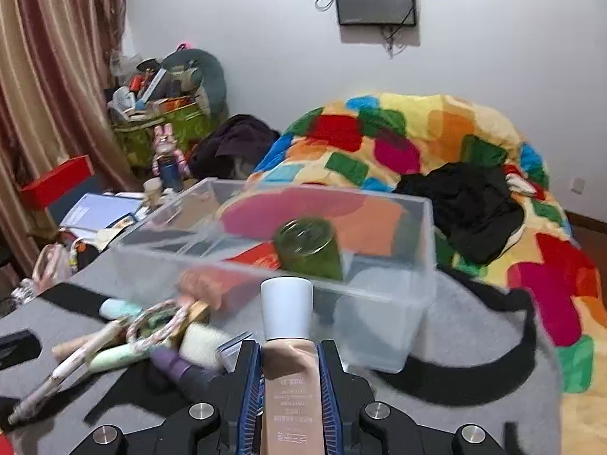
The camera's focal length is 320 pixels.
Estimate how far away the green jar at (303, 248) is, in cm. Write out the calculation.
Physical size ≈ 4.0 cm
Edge pixels: (274, 248), (338, 248)
Apparent size = 338 - 274 = 64 px
Distance from the camera = focal length · physical size / apparent size = 320 · 4.0 / 64 = 20.0 cm
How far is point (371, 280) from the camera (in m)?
0.30
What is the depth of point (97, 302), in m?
0.30
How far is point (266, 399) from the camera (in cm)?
11.1
